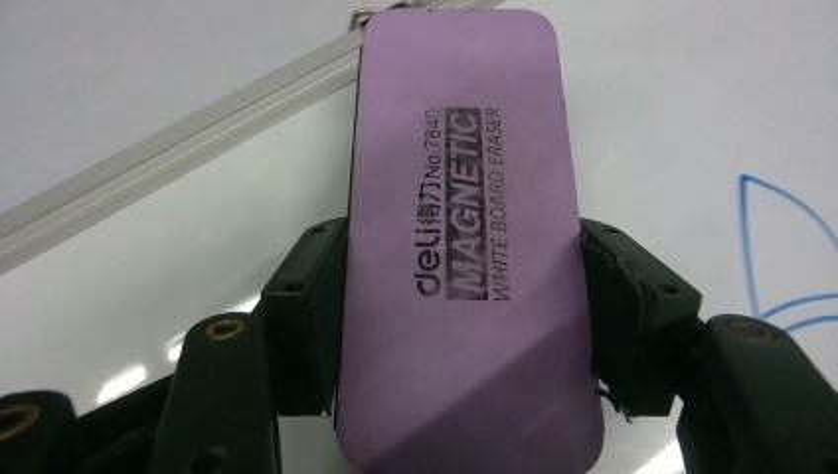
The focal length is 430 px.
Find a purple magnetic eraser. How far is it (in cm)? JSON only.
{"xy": [469, 399], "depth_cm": 7.7}
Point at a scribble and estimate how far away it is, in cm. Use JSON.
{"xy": [750, 182], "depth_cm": 12.8}
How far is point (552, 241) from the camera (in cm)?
8.5
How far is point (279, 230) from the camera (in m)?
0.125
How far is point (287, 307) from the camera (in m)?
0.067
